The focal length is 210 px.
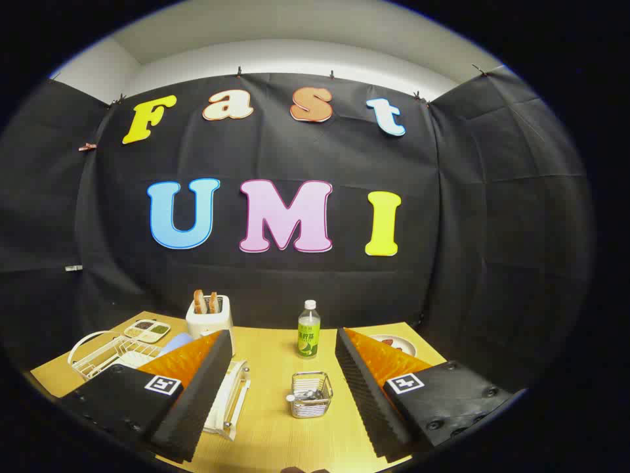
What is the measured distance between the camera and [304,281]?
785mm

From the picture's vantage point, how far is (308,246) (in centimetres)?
78.2

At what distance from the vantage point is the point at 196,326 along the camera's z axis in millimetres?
426

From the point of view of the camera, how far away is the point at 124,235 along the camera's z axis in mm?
612

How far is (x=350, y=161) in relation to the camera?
80.6 cm

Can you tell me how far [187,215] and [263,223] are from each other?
287 millimetres

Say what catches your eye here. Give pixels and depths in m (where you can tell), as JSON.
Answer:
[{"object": "white tray", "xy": [230, 401]}, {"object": "small dish", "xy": [397, 343]}, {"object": "small wire basket", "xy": [311, 394]}, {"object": "white wire dish rack", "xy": [102, 355]}, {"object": "pale blue plate", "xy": [177, 341]}, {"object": "white toaster", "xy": [210, 318], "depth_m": 0.452}]

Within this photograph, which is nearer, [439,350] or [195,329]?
[195,329]

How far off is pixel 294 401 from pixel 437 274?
2.959 ft

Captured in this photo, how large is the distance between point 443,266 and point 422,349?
0.502 meters

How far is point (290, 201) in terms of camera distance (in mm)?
758

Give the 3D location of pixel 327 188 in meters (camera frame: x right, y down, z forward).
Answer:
(0.051, -0.207, 0.787)

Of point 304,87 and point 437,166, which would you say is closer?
point 304,87

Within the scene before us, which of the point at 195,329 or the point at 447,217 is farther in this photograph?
the point at 447,217

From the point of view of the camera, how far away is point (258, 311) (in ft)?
2.464

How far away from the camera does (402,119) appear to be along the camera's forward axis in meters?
0.846

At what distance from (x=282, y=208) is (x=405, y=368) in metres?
0.714

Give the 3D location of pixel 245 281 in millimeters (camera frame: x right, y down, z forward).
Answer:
(-252, 188, 736)
